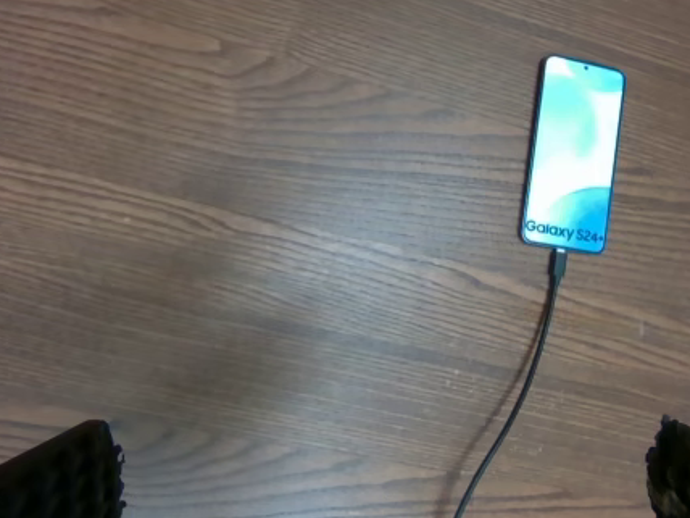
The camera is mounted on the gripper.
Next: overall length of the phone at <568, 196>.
6.1 inches

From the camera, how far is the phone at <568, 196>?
16.9 inches

